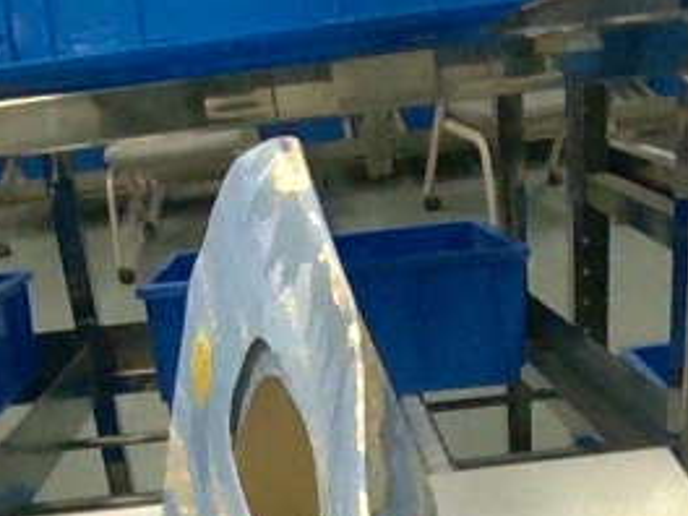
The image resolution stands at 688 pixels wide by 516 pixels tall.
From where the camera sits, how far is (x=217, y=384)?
0.541ft

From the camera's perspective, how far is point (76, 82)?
2.522 feet

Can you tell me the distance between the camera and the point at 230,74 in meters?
0.733

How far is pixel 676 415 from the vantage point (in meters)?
0.889

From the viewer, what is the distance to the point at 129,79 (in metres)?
0.777

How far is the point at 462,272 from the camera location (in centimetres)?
125.3

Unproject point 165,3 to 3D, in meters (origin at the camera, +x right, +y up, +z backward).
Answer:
(-0.125, 0.178, -0.736)

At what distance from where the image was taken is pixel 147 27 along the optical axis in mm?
736

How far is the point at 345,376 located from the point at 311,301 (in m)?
0.015

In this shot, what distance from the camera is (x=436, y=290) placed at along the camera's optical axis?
126.1cm

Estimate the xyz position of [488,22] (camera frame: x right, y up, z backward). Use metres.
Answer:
(0.102, 0.169, -0.774)

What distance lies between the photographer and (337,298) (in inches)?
4.54

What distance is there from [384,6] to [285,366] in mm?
647

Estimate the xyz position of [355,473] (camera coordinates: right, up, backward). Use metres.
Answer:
(0.001, -0.020, -0.098)
